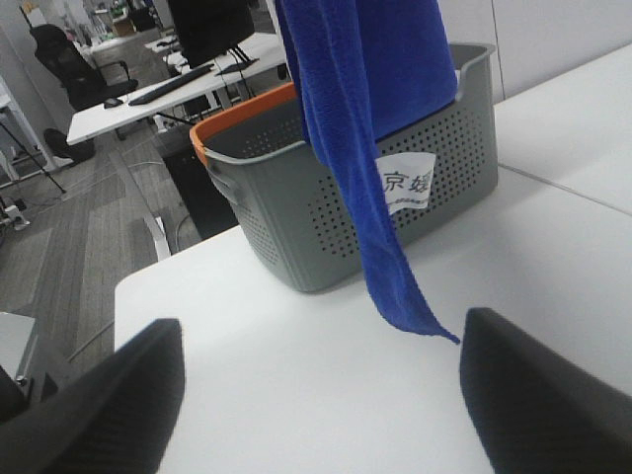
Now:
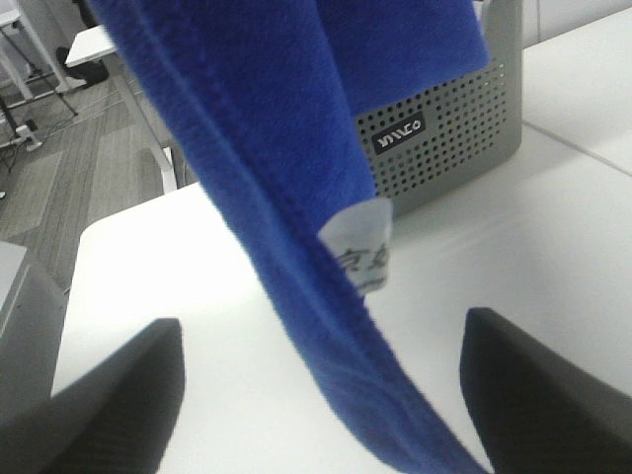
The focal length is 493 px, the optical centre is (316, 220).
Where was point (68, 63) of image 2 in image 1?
[69, 141]
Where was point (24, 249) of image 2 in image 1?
[32, 319]
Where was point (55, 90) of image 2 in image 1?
[43, 169]
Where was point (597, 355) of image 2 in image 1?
[582, 336]
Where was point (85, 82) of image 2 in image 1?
[71, 161]
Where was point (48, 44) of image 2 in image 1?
[36, 127]
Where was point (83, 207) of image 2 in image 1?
[76, 281]
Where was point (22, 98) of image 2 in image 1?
[8, 179]
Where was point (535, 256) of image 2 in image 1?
[522, 267]
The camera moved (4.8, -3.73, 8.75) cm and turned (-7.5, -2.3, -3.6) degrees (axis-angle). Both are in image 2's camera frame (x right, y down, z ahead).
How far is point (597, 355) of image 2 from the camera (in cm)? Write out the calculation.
Same point in image 1: (582, 336)
Lens distortion: small
Corrected for the turn = (582, 336) rotated by (7.5, 2.3, 3.6) degrees = (595, 288)
Shift in y = 288 - 355 = -67 px
Pixels from centre = 288 - 220 = 68 px
Depth = (focal length * move down - pixels from centre * move ahead) / shift = (493 * (-3.73) - 68 * 8.75) / (-67) = (-1838.89 - 595) / (-67) = -2433.89 / (-67) = 36.3 cm
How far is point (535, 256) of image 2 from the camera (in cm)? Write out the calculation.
Same point in image 1: (522, 267)
Lens distortion: small
Corrected for the turn = (522, 267) rotated by (7.5, 2.3, 3.6) degrees = (543, 216)
Shift in y = 216 - 256 = -40 px
Pixels from centre = 216 - 220 = -4 px
Depth = (focal length * move down - pixels from centre * move ahead) / shift = (493 * (-3.73) - (-4) * 8.75) / (-40) = (-1838.89 - (-35)) / (-40) = -1803.89 / (-40) = 45.1 cm
